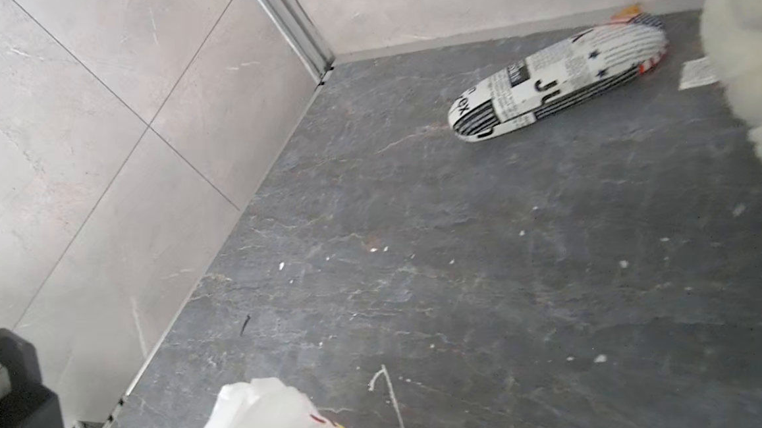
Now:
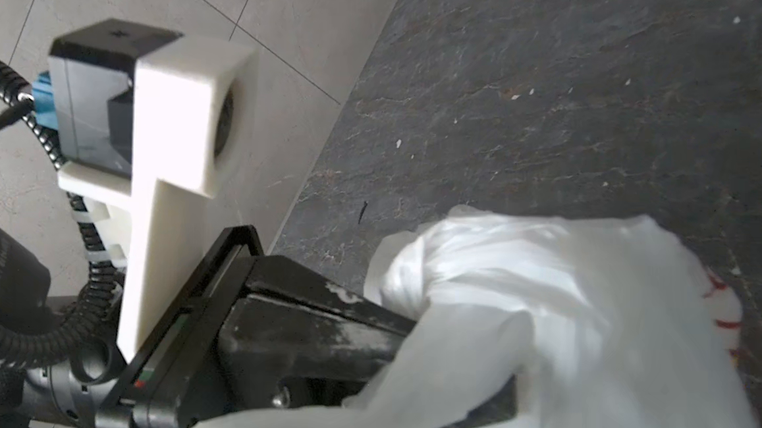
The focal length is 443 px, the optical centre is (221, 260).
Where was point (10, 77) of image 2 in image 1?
moved
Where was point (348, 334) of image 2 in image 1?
moved
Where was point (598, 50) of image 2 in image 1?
[434, 227]
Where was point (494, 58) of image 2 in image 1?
[362, 211]
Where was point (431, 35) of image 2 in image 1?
[317, 174]
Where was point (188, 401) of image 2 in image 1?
moved
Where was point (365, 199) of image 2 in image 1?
[248, 312]
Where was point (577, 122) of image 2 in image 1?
[416, 285]
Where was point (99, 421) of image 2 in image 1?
moved
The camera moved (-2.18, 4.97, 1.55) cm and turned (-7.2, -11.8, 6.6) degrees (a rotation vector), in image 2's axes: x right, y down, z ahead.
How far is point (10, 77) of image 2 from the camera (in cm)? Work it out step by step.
Same point in image 1: it moved, so can't triangulate
Depth ≈ 12.1 cm
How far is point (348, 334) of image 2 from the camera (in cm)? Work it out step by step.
Same point in image 1: it moved, so can't triangulate
Depth ≈ 13.3 cm
